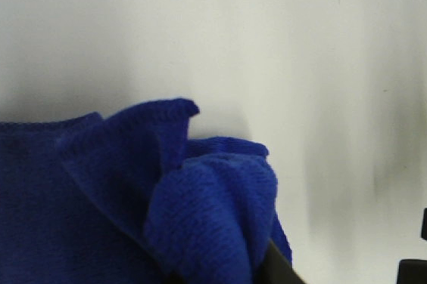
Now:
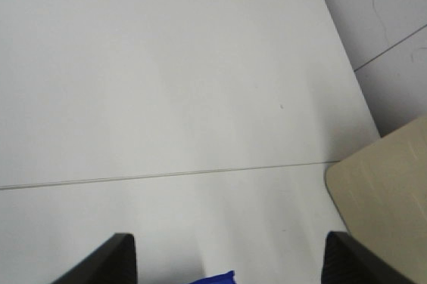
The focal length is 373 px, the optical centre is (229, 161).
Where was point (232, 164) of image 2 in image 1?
out of view
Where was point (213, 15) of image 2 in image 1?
out of view
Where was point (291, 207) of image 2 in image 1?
[403, 58]
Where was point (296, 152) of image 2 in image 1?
out of view
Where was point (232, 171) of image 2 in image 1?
out of view
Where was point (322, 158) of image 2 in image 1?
out of view
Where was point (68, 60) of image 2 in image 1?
out of view
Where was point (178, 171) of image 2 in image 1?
out of view
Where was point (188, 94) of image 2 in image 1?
out of view
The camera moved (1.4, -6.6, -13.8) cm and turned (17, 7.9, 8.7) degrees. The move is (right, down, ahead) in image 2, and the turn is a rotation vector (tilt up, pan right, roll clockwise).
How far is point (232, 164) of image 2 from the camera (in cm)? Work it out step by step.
Same point in image 1: out of view, so can't triangulate
Estimated depth ≈ 46.1 cm
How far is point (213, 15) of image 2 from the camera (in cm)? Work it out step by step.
Same point in image 1: out of view, so can't triangulate
Estimated depth ≈ 55.0 cm
